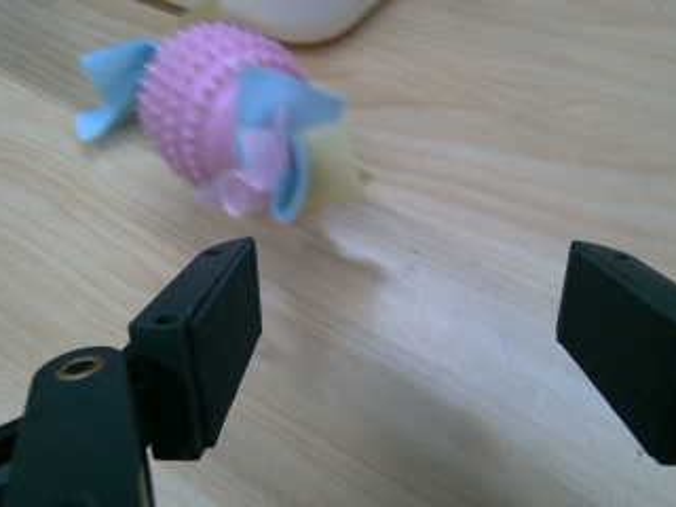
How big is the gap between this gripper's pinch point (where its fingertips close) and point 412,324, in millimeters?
41

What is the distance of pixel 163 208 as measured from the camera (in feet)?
0.600

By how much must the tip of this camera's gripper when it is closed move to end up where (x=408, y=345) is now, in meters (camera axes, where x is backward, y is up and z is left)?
(-0.033, -0.023, -0.006)

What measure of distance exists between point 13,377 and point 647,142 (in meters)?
0.246

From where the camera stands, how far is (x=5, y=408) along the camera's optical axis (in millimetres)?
146

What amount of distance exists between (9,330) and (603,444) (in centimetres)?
19.0

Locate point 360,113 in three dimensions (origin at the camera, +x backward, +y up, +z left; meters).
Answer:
(-0.202, 0.062, -0.010)

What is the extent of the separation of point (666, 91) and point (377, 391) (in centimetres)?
18.5

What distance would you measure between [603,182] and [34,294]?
0.212 metres

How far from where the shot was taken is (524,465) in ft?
0.404

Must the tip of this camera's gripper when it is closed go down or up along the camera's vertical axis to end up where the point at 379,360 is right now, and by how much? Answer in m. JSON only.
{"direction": "down", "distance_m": 0.027}

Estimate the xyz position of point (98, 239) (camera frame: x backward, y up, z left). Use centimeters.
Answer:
(-17.7, 0.5, 8.9)

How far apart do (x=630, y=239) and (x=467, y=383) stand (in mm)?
82

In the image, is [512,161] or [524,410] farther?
[512,161]

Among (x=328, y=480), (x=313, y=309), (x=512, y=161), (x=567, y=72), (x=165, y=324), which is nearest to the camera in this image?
(x=165, y=324)

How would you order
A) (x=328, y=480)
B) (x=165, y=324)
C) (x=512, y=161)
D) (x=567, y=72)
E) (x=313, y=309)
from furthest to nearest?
(x=567, y=72)
(x=512, y=161)
(x=313, y=309)
(x=328, y=480)
(x=165, y=324)

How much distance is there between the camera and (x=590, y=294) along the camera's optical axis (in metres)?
0.086

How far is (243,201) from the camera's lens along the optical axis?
112 millimetres

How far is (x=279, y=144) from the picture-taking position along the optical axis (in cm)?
11.0

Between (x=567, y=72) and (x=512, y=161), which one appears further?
(x=567, y=72)

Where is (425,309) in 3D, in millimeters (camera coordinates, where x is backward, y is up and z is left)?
(-150, -19, -29)

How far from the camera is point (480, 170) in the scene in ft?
0.588

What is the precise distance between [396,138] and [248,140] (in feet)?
0.319

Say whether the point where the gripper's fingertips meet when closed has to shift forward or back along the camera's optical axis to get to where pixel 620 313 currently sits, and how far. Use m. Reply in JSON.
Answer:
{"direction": "back", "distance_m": 0.034}

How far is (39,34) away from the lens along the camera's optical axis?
25.3 cm

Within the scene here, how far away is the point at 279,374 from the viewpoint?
144mm

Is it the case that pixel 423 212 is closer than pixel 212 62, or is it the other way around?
pixel 212 62
